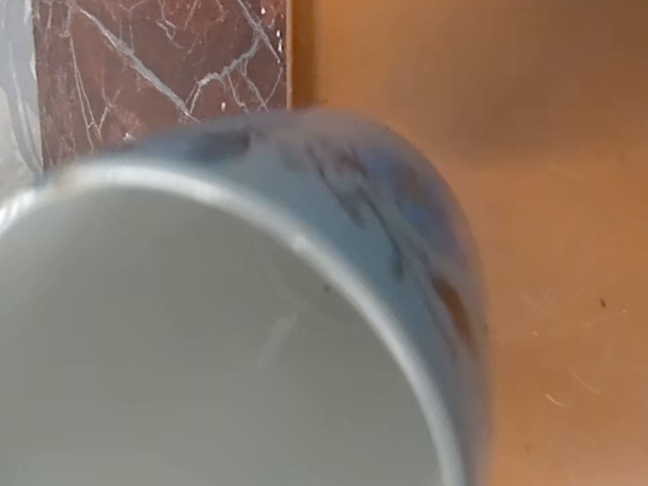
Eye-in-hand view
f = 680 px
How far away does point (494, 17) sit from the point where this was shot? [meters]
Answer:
approximately 0.215 meters
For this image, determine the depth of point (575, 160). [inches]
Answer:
approximately 8.0 inches
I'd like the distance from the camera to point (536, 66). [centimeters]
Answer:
approximately 20.8 centimeters
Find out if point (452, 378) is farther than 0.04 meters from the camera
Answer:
yes
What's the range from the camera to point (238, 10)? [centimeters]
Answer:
approximately 32.9 centimeters
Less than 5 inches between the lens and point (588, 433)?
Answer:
no
